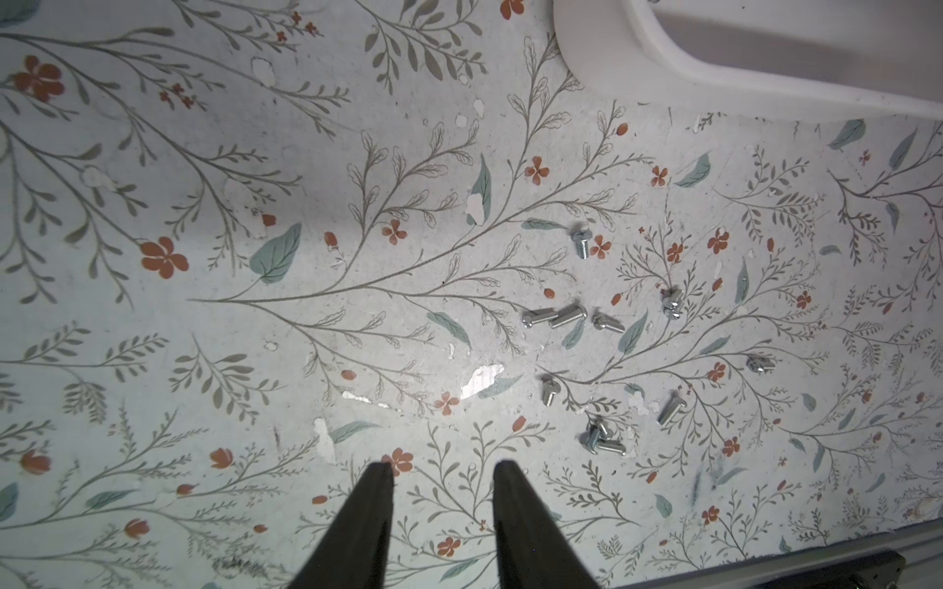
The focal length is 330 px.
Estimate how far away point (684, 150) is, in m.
0.201
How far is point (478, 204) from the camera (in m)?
0.181
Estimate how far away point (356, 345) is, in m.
0.183
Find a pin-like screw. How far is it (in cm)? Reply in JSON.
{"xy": [541, 315], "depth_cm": 19.9}
